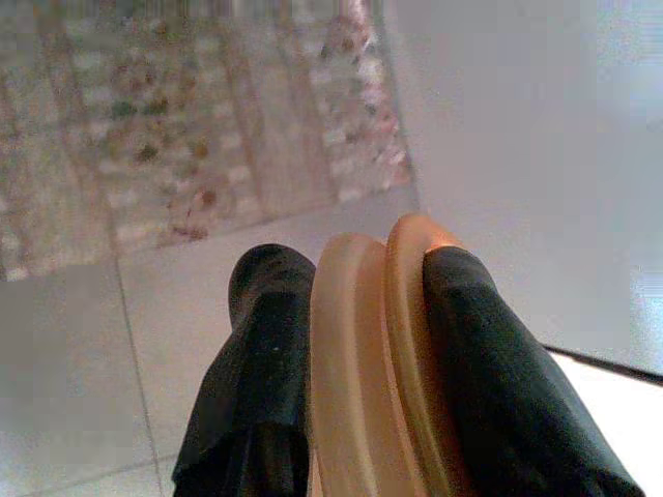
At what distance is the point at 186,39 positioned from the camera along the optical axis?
0.69 meters

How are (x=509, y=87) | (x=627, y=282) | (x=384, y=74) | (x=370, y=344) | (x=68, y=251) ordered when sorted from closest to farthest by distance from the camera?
(x=370, y=344) → (x=627, y=282) → (x=509, y=87) → (x=68, y=251) → (x=384, y=74)

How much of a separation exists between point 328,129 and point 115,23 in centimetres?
37.6

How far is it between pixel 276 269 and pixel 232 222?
2.077ft

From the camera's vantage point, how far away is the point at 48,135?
2.098 feet

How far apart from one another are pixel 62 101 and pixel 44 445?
0.52 m

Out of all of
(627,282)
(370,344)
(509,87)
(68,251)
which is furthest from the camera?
(68,251)

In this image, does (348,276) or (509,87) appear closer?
(348,276)

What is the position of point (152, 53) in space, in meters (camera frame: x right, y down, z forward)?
(-0.296, -0.317, 0.674)

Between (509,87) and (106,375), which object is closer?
(509,87)

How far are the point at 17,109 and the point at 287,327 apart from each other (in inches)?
30.27

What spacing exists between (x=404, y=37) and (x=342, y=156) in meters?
0.21

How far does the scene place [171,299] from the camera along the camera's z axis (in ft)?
2.21

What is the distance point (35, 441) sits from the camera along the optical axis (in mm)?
622

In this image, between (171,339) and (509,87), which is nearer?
(509,87)

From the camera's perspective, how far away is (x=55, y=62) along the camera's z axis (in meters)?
0.64

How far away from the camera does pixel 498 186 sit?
51.8cm

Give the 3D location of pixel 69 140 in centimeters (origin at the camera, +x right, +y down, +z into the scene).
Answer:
(-41.2, -17.0, 64.7)

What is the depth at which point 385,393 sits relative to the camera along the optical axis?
0.06 meters

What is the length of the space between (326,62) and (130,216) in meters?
0.42

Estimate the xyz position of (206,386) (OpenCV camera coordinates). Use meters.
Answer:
(-0.019, 0.020, 0.061)

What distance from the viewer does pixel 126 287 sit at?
0.66 meters

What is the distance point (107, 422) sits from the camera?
2.111ft
